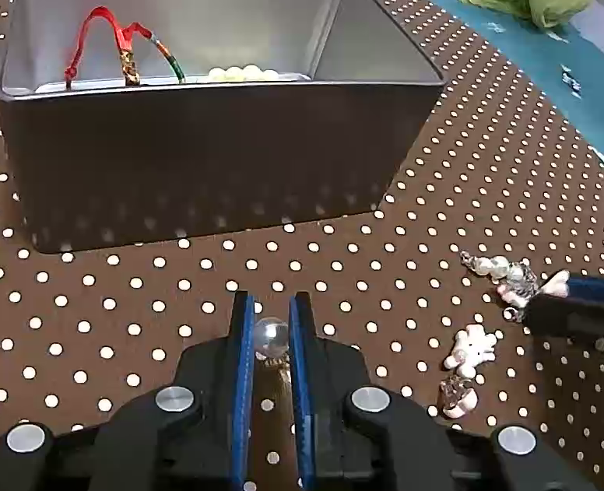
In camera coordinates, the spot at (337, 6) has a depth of 8.2 inches.
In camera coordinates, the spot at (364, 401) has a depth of 3.2 inches.
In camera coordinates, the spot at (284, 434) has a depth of 5.5 inches.
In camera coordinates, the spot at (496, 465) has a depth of 2.7 inches.
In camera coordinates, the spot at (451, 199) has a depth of 8.8 inches.
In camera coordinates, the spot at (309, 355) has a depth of 3.8 inches.
